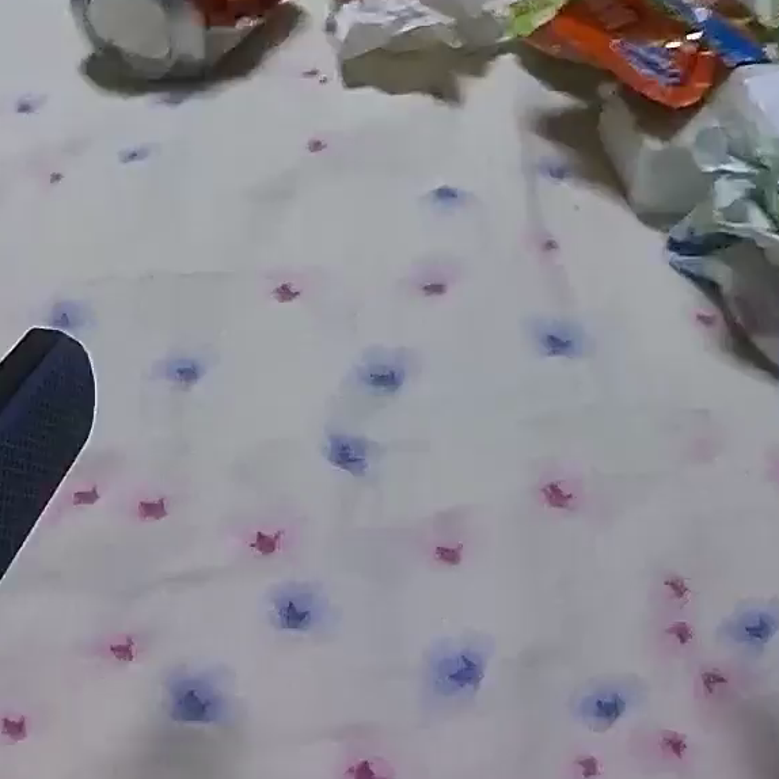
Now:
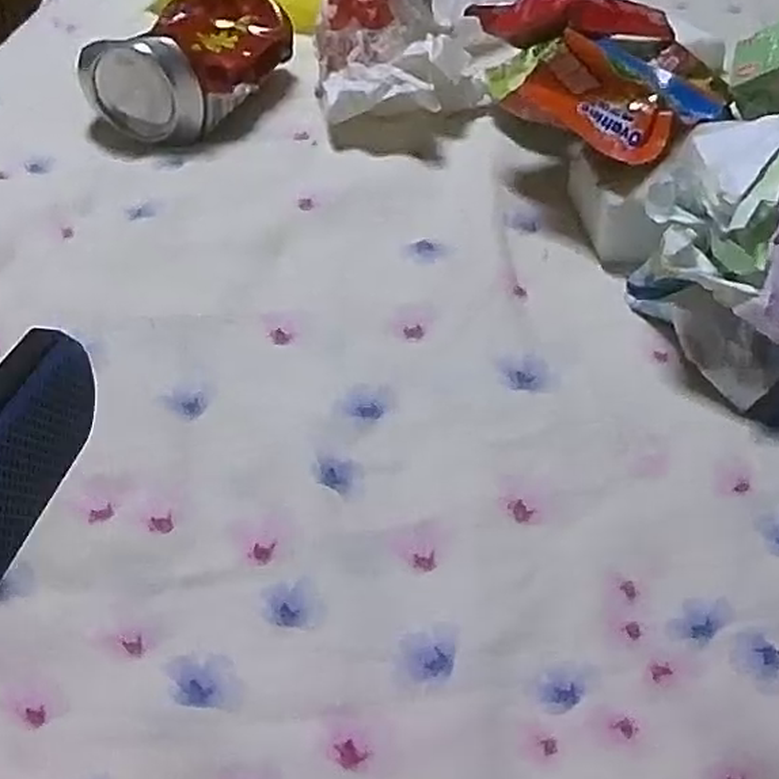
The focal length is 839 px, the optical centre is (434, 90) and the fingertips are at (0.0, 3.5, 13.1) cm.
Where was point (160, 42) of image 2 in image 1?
out of view
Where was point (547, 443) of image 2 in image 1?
[584, 418]
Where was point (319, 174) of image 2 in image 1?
[330, 113]
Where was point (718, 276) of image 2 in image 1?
[773, 232]
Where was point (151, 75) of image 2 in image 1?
[149, 6]
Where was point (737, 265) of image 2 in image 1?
out of view
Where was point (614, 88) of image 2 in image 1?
[651, 24]
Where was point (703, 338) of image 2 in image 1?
[754, 301]
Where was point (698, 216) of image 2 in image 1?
[753, 165]
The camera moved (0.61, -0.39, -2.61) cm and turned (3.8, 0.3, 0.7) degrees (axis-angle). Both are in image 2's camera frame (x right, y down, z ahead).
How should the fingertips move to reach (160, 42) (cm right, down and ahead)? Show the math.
In image 1: out of view, so can't triangulate
Depth ~ 33.6 cm
Right of the camera ~ -11.4 cm
Down from the camera ~ -2.0 cm
Offset = (right, down, depth) - fingertips = (-11.4, -2.0, 33.6) - (0.0, 3.5, 13.1) = (-11.4, -5.5, 20.5) cm
Would the fingertips close on that exact spot? no
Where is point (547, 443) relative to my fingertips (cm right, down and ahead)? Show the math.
In image 1: (584, 418)
Lens distortion: large, but it mostly cancels out here
Corrected for the turn = (584, 418) rotated by (-3.8, -0.3, -0.7) degrees = (588, 482)
Parallax in x = 588 - 547 = 41 px
Pixels from centre = 588 - 434 = 154 px
Depth = (focal length * move right - pixels from centre * move ahead) / parallax = (839 * 0.61 - 154 * (-2.61)) / 41 = (511.79 - (-401.94)) / 41 = 913.73 / 41 = 22.3 cm
Right of the camera ~ 3.2 cm
Down from the camera ~ 10.1 cm
Offset = (right, down, depth) - fingertips = (3.2, 10.1, 22.3) - (0.0, 3.5, 13.1) = (3.2, 6.6, 9.2) cm
Would the fingertips close on that exact spot? no
